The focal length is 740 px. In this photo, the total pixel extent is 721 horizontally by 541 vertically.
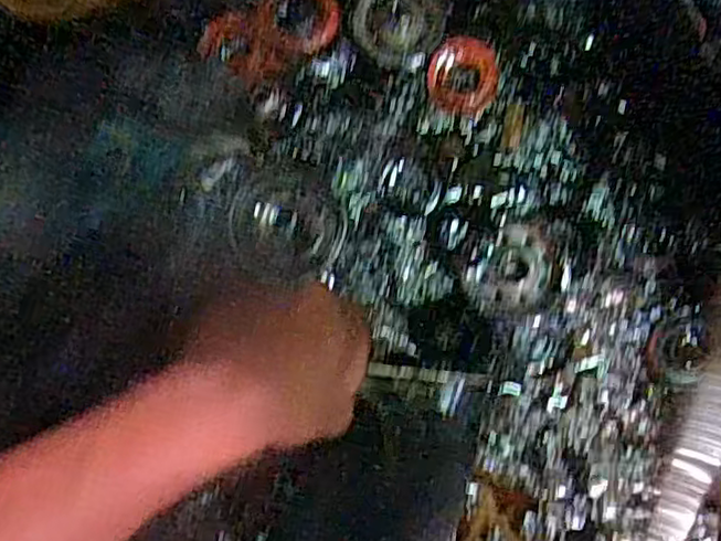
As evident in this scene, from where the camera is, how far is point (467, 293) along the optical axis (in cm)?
48.6

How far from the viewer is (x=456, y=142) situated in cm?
48.9

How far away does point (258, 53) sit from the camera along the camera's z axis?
0.49 meters

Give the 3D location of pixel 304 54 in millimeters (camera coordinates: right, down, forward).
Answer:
(-37, -143, 490)

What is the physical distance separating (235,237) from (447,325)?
0.15 meters

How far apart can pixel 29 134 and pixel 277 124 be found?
5.79 inches

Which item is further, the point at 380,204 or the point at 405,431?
the point at 380,204

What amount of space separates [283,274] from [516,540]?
23.5 cm

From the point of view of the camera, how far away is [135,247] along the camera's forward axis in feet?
1.49

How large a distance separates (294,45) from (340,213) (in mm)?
115

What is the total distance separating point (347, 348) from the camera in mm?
390

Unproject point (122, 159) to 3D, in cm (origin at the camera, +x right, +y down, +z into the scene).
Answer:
(-14.5, -6.8, 45.6)

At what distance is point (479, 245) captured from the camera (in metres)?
0.48

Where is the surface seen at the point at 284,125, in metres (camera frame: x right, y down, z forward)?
(-0.050, -0.095, 0.487)

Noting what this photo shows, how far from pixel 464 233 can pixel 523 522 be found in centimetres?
19.7

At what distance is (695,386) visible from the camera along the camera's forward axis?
46.9 centimetres

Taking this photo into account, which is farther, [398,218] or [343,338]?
[398,218]

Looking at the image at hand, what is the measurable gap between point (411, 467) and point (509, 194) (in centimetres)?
18.8

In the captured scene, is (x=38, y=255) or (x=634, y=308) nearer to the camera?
(x=38, y=255)

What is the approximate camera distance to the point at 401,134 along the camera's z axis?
0.49 meters

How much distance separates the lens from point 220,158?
478 millimetres
